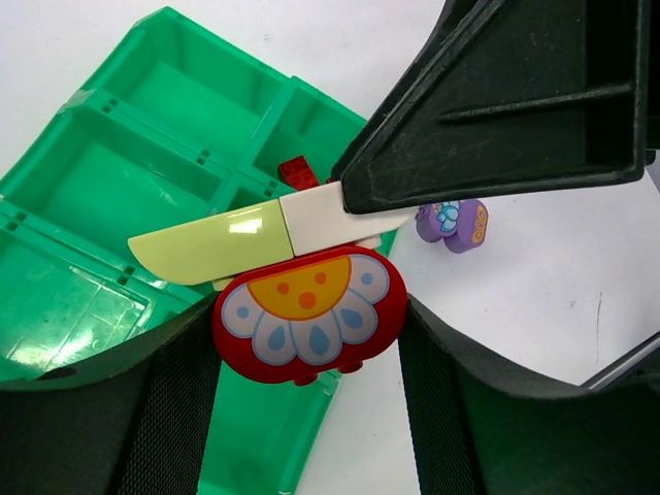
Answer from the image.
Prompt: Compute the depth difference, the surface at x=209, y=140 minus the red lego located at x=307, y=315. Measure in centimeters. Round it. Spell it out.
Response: thirty-two centimetres

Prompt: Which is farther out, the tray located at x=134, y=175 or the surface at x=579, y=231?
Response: the surface at x=579, y=231

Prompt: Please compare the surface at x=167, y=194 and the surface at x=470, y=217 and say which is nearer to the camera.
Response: the surface at x=167, y=194

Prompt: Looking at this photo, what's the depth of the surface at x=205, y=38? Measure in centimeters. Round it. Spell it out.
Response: thirty-nine centimetres

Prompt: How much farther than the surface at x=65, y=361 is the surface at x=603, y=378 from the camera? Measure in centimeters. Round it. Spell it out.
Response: sixteen centimetres

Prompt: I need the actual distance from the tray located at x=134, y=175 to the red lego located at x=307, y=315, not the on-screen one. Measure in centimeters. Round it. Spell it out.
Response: thirty-six centimetres

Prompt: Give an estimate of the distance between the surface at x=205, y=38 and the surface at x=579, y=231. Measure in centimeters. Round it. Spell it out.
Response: fifty-four centimetres

